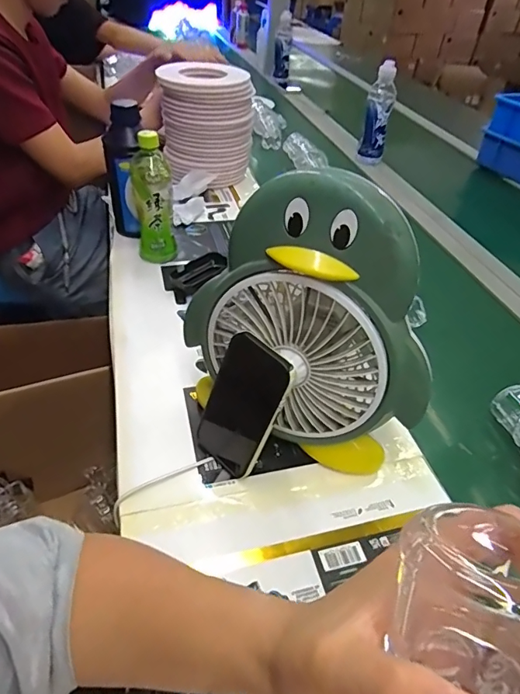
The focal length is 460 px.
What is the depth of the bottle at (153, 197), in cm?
74.4
